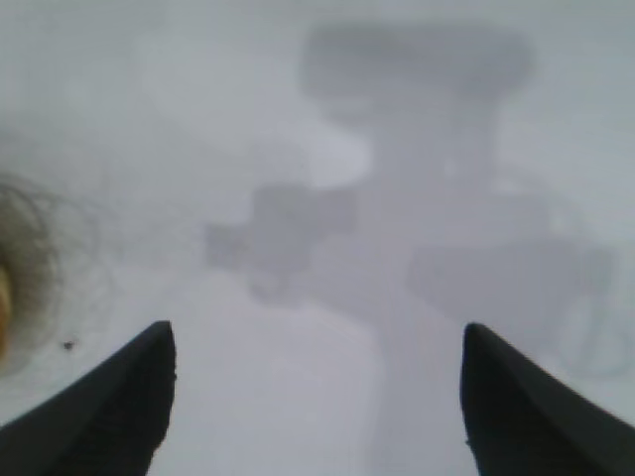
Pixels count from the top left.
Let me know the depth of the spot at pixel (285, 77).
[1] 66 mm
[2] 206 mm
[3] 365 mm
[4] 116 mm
[2]
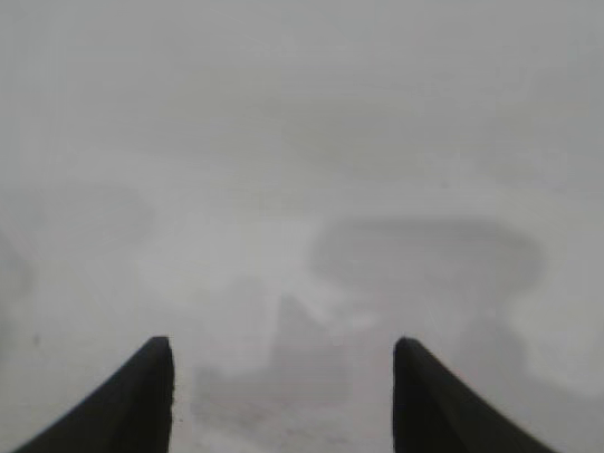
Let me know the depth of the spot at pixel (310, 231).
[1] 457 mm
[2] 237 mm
[2]
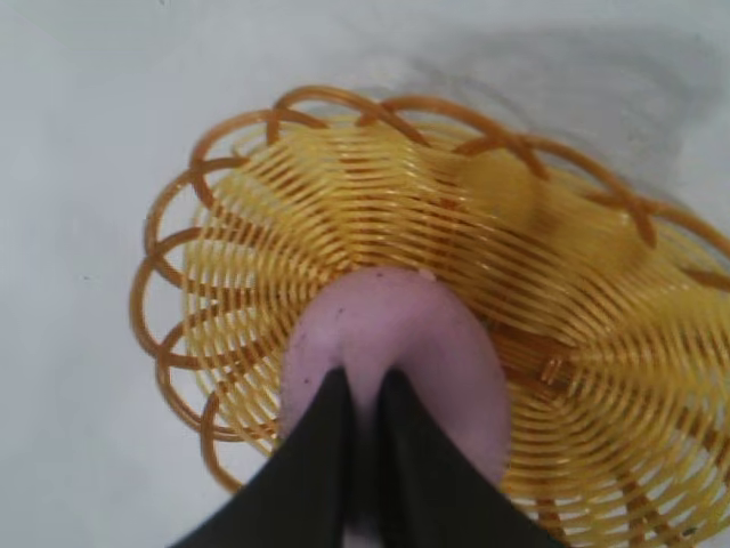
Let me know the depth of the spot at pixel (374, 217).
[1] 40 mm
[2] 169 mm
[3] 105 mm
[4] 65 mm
[2]
